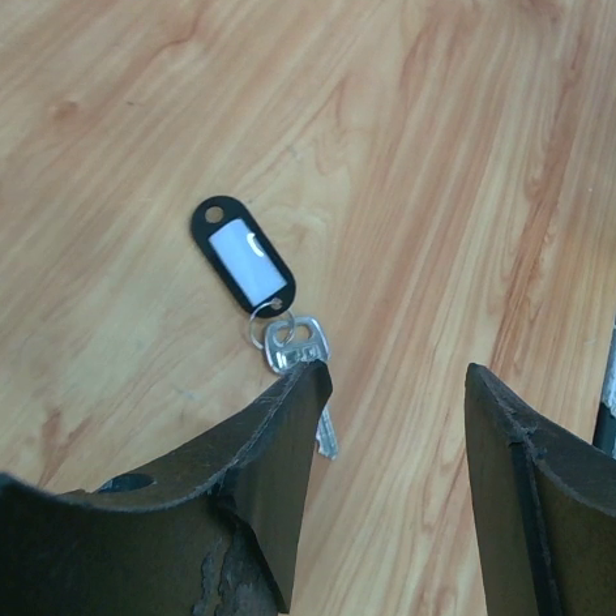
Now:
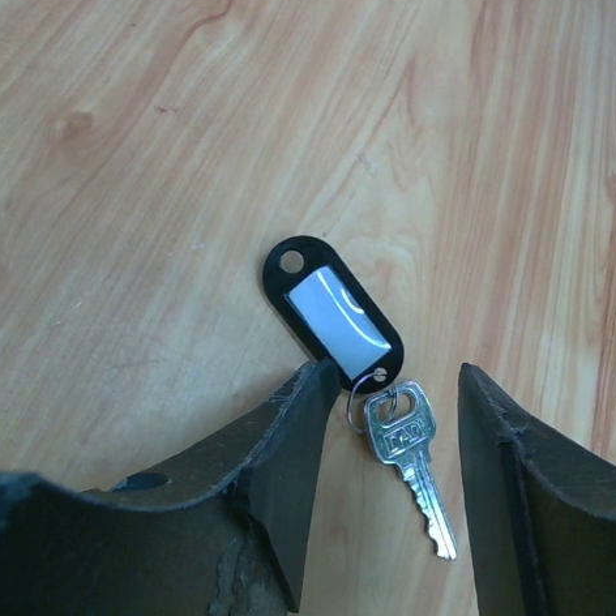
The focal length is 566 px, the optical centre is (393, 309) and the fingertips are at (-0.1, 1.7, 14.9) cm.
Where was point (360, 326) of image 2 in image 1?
[263, 266]
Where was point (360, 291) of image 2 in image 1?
[265, 240]
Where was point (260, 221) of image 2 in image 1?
[198, 186]
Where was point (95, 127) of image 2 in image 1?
[79, 112]
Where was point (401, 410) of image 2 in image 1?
[299, 337]
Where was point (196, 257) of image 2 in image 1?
[144, 207]
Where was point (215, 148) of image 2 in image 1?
[169, 132]
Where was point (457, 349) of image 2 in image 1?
[358, 299]
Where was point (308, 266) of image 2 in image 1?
[226, 219]
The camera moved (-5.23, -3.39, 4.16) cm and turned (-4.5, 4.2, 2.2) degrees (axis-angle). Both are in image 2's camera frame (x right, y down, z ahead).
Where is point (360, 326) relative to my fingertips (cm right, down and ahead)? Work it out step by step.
In image 1: (263, 266)
Lens distortion: small
With the camera's turn undone = (263, 266) rotated by (4.5, -4.2, -2.2) degrees = (215, 226)
Parallax in x = 215 - 360 = -145 px
Pixels from centre = 215 - 393 = -178 px
Depth = (focal length * move right - pixels from centre * move ahead) / parallax = (566 * (-5.23) - (-178) * 4.16) / (-145) = (-2960.18 - (-740.48)) / (-145) = -2219.7 / (-145) = 15.3 cm
Right of the camera = (x - centre x) * depth / focal length = (360 - 393) * 15.3 / 566 = -0.9 cm
Down from the camera = (y - centre y) * depth / focal length = (326 - 309) * 15.3 / 566 = 0.5 cm
From the fingertips = (right, down, depth) - fingertips = (-0.9, 0.5, 15.3) - (-0.1, 1.7, 14.9) = (-0.8, -1.2, 0.4) cm
Between the fingers? maybe
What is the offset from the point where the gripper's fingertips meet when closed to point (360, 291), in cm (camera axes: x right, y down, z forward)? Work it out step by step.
In image 1: (265, 240)
Lens distortion: small
With the camera's turn undone = (265, 240) rotated by (4.5, -4.2, -2.2) degrees = (215, 198)
Parallax in x = 215 - 360 = -145 px
Pixels from centre = 215 - 393 = -178 px
Depth = (focal length * move right - pixels from centre * move ahead) / parallax = (566 * (-5.23) - (-178) * 4.16) / (-145) = (-2960.18 - (-740.48)) / (-145) = -2219.7 / (-145) = 15.3 cm
Right of the camera = (x - centre x) * depth / focal length = (360 - 393) * 15.3 / 566 = -0.9 cm
Down from the camera = (y - centre y) * depth / focal length = (291 - 309) * 15.3 / 566 = -0.5 cm
From the fingertips = (right, down, depth) - fingertips = (-0.9, -0.5, 15.3) - (-0.1, 1.7, 14.9) = (-0.8, -2.2, 0.4) cm
Between the fingers? no
